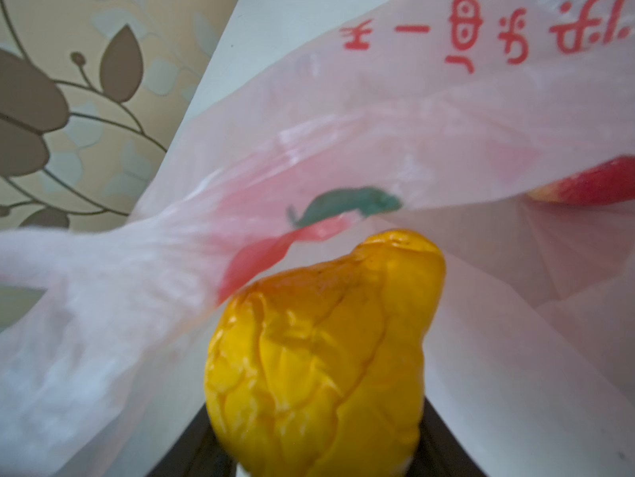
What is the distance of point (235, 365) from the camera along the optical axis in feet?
0.208

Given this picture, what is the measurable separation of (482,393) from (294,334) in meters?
0.180

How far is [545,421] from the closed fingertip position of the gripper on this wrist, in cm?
16.4

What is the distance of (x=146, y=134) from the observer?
19.32 inches

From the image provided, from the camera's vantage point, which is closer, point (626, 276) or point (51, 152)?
point (626, 276)

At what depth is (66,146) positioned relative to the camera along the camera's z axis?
410 mm

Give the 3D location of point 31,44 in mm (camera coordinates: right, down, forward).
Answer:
(-384, -243, 352)

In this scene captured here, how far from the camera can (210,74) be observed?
1.488 feet

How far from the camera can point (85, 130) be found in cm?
42.3

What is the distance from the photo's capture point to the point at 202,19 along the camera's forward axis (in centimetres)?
50.3

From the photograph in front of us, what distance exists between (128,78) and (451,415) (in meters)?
0.607

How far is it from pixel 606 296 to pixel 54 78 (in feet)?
2.112

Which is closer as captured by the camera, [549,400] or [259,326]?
[259,326]

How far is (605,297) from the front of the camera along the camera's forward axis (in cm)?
16.3

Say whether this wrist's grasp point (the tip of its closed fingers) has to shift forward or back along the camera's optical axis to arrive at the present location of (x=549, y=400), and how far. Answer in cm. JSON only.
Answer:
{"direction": "forward", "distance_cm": 6.9}

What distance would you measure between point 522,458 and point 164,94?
0.647m

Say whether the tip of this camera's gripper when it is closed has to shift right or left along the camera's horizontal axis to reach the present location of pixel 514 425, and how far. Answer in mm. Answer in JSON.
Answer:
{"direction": "right", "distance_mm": 124}

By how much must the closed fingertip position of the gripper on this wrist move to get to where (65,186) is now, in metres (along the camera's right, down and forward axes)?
(-0.403, -0.127, 0.330)

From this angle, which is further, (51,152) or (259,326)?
(51,152)

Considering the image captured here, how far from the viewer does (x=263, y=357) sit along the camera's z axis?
0.063 m

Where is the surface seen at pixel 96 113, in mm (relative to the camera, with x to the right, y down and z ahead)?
(-357, -189, 426)

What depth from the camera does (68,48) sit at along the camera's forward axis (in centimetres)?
37.9

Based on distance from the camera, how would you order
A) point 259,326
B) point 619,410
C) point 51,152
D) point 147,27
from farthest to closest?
1. point 147,27
2. point 51,152
3. point 619,410
4. point 259,326

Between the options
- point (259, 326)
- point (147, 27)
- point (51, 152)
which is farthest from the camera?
point (147, 27)

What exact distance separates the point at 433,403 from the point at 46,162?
1.888 ft

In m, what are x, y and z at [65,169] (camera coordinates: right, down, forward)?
(-0.398, -0.103, 0.418)
